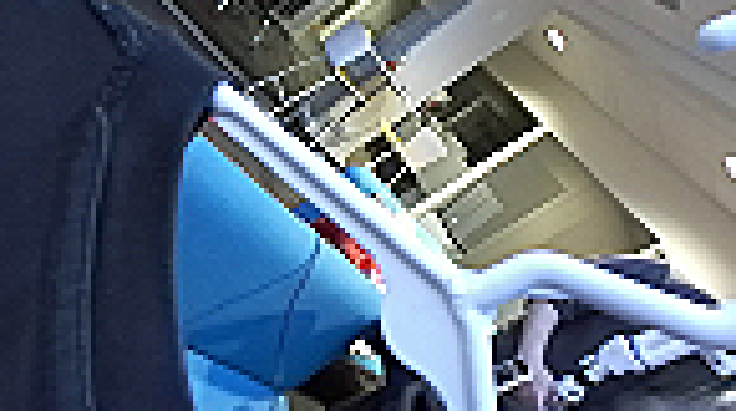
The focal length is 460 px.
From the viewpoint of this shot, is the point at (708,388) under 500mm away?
no
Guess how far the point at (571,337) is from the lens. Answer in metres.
1.038m.
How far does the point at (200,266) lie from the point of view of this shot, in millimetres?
About 675mm.
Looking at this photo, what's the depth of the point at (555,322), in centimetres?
I'd say 107.8cm.
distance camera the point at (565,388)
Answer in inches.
Depth: 37.4in.
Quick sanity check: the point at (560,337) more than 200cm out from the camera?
no
